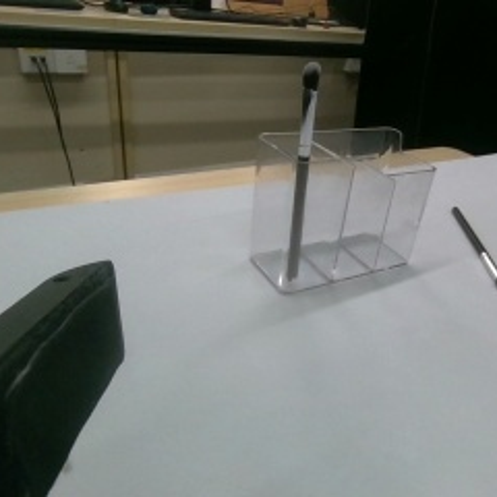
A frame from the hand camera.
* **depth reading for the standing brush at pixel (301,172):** 0.277 m
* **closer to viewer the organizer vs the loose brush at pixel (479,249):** The organizer
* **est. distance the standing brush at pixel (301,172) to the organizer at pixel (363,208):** 0.064 m
